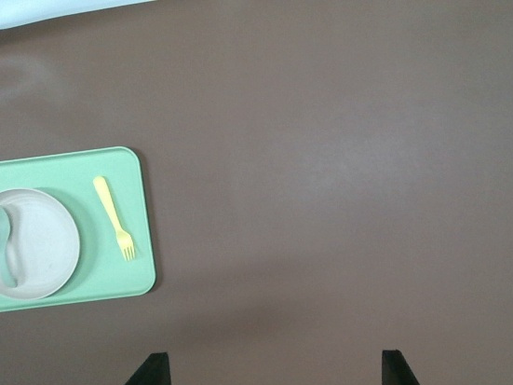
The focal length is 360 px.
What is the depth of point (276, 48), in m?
0.626
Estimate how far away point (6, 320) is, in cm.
65.5
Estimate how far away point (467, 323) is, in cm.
64.7
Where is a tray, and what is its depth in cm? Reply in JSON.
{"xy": [102, 275], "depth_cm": 64.6}
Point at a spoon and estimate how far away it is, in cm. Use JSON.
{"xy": [6, 277], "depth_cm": 62.9}
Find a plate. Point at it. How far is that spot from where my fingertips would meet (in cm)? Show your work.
Where the fingertips would meet: pixel (276, 356), depth ≈ 16.4 cm
Plate: pixel (44, 244), depth ≈ 64.2 cm
Ahead = object depth - fingertip depth = 64.2 - 16.4 = 47.8 cm
Right of the fingertips ≈ -45.0 cm
Down from the fingertips ≈ -2.5 cm
Straight-line distance = √(ahead² + right² + down²) = √(47.8² + (-45.0)² + (-2.5)²) = 65.7 cm
